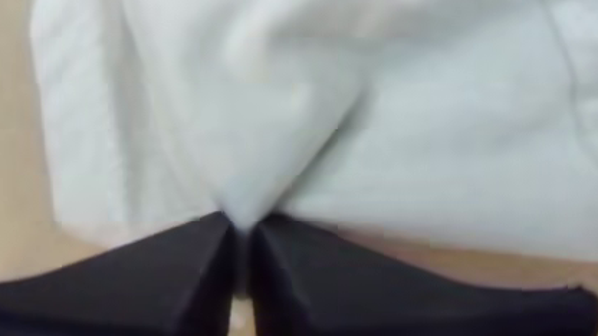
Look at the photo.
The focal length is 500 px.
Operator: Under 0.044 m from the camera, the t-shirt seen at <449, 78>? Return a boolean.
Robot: False
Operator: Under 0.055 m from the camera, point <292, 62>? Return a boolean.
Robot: False
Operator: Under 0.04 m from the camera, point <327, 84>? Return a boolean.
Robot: False
